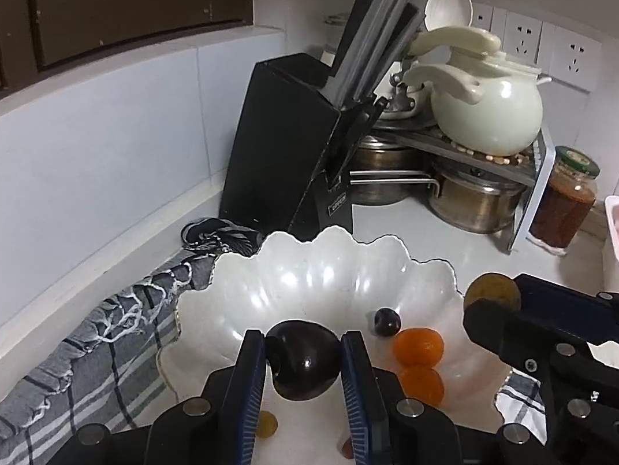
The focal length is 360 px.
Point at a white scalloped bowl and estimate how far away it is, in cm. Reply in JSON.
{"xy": [334, 281], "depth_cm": 37.1}
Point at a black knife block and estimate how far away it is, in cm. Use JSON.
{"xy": [292, 146], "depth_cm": 34.6}
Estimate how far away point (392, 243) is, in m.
0.362
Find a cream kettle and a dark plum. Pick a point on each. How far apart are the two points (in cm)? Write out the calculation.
Cream kettle: pixel (494, 88), depth ≈ 33.6 cm
Dark plum: pixel (305, 352), depth ≈ 11.3 cm
Offset across the image ≈ 31.2 cm
Depth offset = 33.6 − 11.3 = 22.3 cm
Total distance = √(offset across the image² + depth offset²) = √(31.2² + 22.3²) = 38.4 cm
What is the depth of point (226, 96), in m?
0.442
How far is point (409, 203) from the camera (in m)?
0.548
